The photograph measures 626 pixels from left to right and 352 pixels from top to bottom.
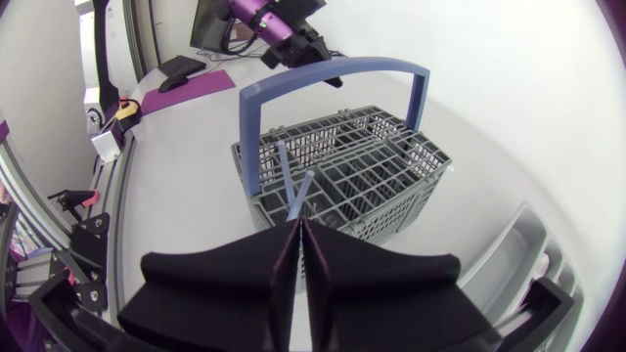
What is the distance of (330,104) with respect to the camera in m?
0.58

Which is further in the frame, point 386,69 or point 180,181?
point 180,181

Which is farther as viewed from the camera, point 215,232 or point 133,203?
point 133,203

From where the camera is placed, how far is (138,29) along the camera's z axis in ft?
8.88

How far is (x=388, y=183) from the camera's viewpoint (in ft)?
0.66

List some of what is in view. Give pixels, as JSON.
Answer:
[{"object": "blue utensils", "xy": [303, 189]}]

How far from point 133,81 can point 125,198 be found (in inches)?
105.92

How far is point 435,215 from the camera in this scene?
1.006 ft

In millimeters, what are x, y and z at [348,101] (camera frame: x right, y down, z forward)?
(125, -179, 598)

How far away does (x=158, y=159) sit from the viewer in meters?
0.40

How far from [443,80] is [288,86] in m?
0.68

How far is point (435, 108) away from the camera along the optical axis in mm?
607

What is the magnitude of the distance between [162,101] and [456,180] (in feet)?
2.81

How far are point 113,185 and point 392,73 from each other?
93.1 cm

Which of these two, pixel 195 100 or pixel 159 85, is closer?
pixel 195 100

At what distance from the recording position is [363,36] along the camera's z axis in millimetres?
830

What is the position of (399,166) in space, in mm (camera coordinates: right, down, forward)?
(100, 2, 220)

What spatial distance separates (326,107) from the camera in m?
0.56
